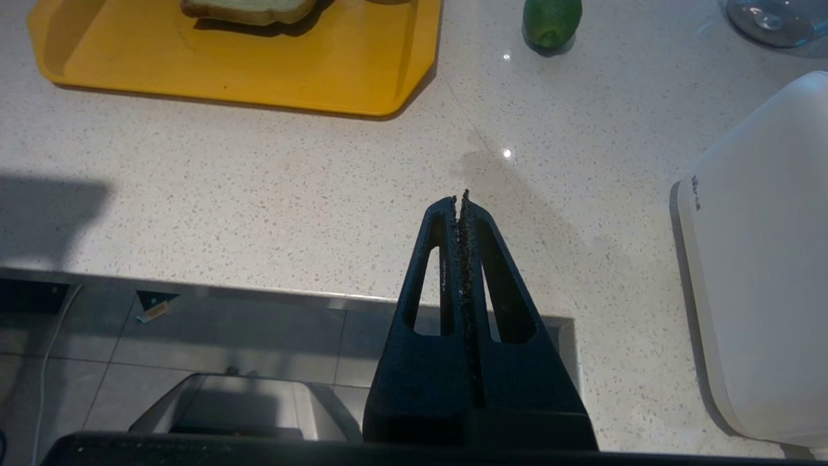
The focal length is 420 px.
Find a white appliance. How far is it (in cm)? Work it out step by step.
Pixel: (754, 188)
Edge pixels: (752, 113), (752, 437)
Apparent size = 437 - 113 = 324 px
Physical size ≈ 23.3 cm
Depth = focal length * physical size / apparent size = 420 * 23.3 / 324 = 30.2 cm
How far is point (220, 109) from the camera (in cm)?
42.4
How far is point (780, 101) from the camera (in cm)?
28.2
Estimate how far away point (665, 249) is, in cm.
37.6
